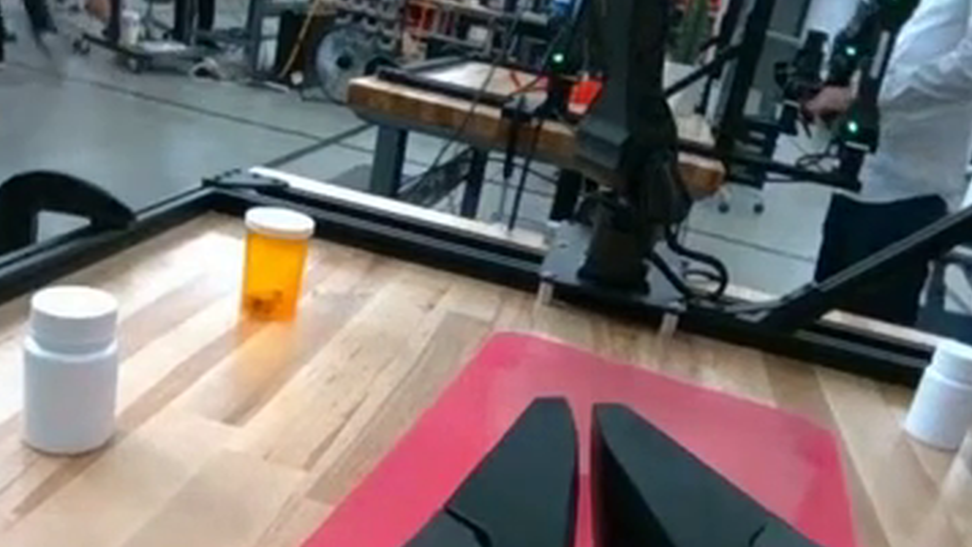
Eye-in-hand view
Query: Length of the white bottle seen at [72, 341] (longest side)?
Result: 7.8cm
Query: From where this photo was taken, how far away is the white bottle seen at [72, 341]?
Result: 39.2cm
